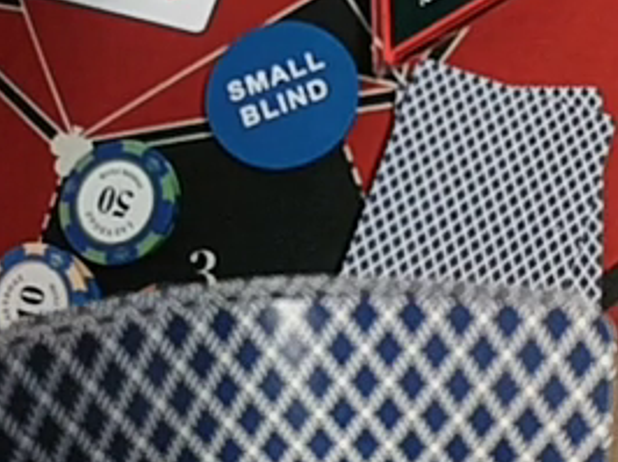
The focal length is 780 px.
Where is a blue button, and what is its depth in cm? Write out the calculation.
Location: (286, 87)
Endpoints: (210, 121), (355, 73)
Apparent size = √((355 − 210)² + (121 − 73)²) = 153 px
True size ≈ 4.8 cm
Depth = focal length × true size ÷ apparent size = 780 × 4.8 ÷ 153 = 24.5 cm
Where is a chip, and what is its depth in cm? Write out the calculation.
Location: (121, 196)
Endpoints: (75, 249), (165, 159)
Apparent size = √((165 − 75)² + (249 − 159)²) = 127 px
True size ≈ 4.1 cm
Depth = focal length × true size ÷ apparent size = 780 × 4.1 ÷ 127 = 25.2 cm
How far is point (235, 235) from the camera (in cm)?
23.4
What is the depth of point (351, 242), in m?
0.22
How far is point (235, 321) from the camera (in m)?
0.06
